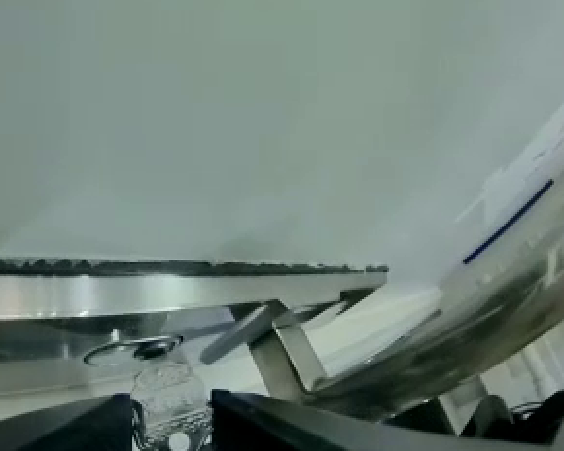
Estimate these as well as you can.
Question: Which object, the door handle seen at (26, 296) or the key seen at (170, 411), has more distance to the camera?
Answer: The key.

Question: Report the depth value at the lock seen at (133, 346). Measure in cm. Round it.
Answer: 9cm.

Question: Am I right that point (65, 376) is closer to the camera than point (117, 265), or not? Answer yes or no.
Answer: No.

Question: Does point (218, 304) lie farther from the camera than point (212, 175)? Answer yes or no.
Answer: Yes.

